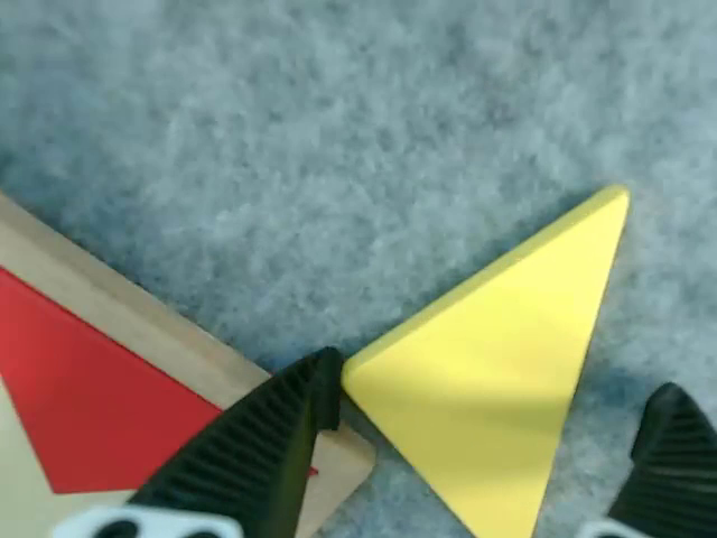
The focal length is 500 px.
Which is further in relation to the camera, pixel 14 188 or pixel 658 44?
pixel 14 188

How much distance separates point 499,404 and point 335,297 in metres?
0.042

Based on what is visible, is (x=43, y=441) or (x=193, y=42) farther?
(x=43, y=441)

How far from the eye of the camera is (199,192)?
106 millimetres

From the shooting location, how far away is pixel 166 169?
0.105 m

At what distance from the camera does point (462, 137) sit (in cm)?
9.8

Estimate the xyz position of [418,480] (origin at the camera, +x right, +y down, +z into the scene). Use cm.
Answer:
(1.2, 5.3, 12.6)

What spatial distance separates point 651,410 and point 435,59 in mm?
79

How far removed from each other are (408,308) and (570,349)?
0.111ft

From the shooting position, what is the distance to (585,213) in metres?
0.092

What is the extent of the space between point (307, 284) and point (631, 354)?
0.072 meters

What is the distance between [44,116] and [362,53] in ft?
0.220

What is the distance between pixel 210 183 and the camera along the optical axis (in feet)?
0.346

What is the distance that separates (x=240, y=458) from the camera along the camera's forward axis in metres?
0.088

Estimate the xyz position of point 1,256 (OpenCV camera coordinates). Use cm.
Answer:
(-7.8, -0.3, 10.6)

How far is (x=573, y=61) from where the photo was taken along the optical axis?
91 mm

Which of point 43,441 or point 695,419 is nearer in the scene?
point 695,419

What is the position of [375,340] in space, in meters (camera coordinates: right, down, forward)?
(0.001, 0.016, 0.114)

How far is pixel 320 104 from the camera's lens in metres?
0.098

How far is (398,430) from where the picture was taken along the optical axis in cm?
11.1
